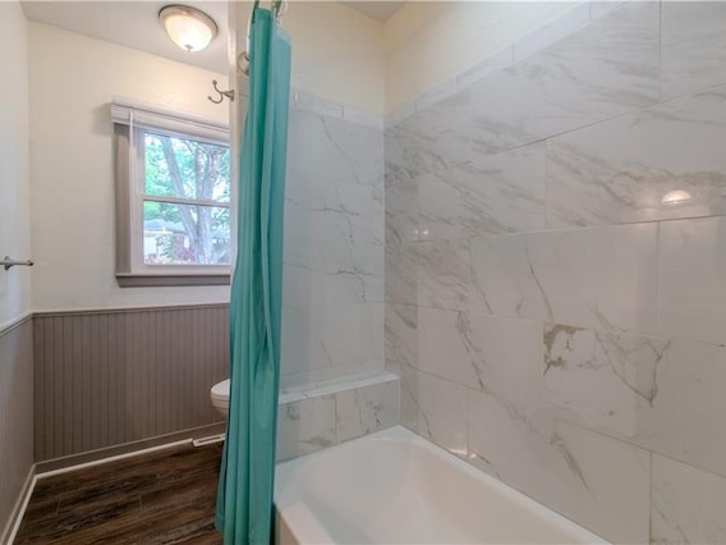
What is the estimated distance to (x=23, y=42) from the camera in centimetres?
183

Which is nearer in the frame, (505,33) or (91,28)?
(505,33)

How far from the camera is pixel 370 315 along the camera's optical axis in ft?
5.65

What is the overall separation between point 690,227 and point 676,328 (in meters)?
0.24

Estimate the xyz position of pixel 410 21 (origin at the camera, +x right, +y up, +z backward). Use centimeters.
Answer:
(22, 117, -161)

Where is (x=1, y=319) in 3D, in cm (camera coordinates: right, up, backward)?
(-151, -20, -141)

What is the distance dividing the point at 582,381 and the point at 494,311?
13.5 inches

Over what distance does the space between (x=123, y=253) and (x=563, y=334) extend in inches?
95.5

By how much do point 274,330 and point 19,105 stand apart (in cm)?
189

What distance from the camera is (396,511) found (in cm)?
143

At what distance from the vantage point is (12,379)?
1541 mm

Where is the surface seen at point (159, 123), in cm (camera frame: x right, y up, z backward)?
(-134, 97, -223)

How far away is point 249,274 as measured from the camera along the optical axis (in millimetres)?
1161

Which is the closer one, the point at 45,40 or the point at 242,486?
the point at 242,486

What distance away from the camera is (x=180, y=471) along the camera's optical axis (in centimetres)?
202

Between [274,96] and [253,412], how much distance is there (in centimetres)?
109

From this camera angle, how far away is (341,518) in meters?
1.32

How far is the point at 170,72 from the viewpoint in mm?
2304

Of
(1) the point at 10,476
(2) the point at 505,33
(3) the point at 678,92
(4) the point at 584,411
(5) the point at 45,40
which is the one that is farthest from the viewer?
(5) the point at 45,40

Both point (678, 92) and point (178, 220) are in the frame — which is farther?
point (178, 220)

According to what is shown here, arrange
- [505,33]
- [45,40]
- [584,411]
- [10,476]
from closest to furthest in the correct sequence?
1. [584,411]
2. [505,33]
3. [10,476]
4. [45,40]

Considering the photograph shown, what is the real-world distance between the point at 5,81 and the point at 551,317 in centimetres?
243

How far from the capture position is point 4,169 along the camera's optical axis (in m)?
1.48
